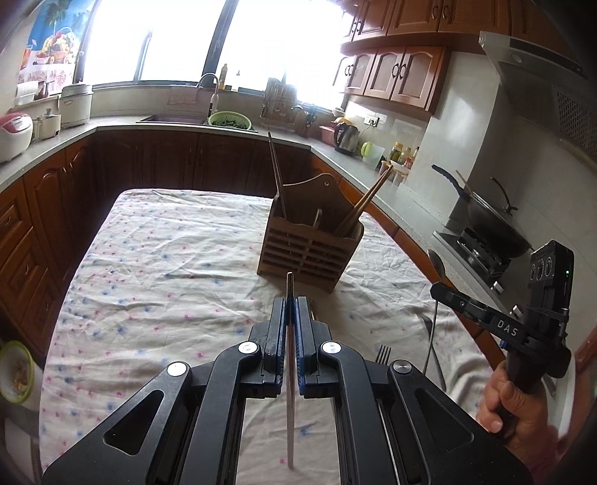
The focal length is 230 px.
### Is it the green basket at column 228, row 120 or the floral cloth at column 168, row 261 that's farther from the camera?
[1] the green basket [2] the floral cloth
1

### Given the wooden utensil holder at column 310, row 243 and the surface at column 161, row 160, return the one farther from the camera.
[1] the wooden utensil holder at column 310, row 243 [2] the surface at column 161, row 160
2

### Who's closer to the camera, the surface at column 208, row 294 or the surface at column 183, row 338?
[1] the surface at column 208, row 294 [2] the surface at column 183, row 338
2

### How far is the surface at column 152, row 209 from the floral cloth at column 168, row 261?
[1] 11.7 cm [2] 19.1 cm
2

